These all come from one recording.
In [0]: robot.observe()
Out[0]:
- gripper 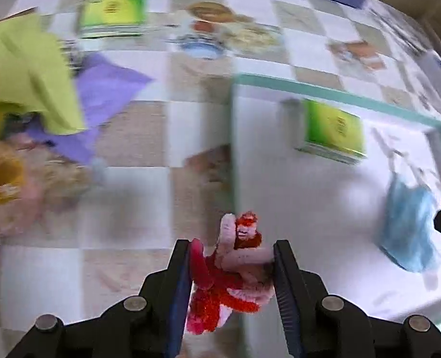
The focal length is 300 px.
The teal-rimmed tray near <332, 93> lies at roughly 0.264 m from the camera.
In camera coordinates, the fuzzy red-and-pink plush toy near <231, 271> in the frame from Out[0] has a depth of 0.116 m.
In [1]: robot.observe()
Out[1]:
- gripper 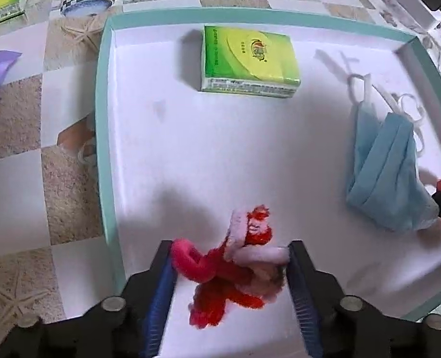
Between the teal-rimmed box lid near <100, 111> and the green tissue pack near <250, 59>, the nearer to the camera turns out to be the teal-rimmed box lid.
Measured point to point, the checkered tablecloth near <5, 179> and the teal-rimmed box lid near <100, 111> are 0.082 m apart.
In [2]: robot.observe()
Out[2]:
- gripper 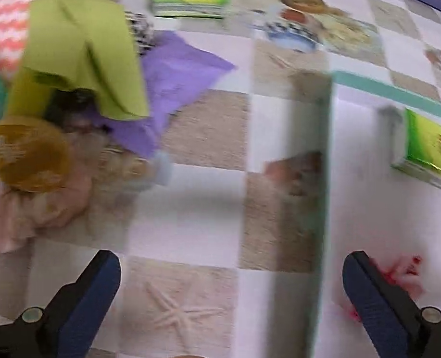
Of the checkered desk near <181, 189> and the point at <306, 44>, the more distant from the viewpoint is the point at <306, 44>.
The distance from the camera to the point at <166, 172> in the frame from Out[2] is 0.188 m.
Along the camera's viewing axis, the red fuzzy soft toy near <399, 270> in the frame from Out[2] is 0.152 m out.
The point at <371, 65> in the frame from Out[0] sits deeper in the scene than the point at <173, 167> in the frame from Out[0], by 0.120 m.
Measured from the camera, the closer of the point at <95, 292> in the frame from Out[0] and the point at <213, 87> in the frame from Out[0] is the point at <95, 292> in the frame from Out[0].
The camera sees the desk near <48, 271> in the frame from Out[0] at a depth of 0.176 m.
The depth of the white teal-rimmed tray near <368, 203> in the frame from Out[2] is 0.187 m.
